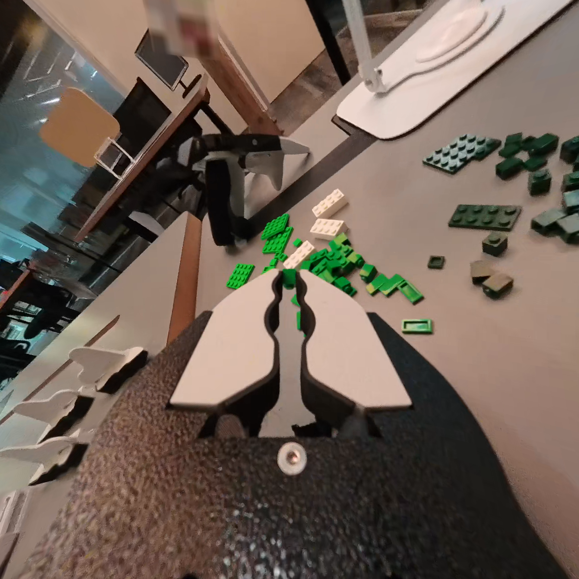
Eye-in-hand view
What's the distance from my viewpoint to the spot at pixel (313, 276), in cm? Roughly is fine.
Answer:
Approximately 12 centimetres
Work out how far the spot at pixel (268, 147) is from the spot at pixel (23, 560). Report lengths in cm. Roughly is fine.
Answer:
Approximately 47 centimetres
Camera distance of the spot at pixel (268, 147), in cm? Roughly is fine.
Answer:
Approximately 29 centimetres
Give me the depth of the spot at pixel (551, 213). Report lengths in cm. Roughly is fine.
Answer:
Approximately 12 centimetres
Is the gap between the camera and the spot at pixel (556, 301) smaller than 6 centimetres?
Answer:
No
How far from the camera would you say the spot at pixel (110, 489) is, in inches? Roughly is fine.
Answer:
Approximately 2 inches
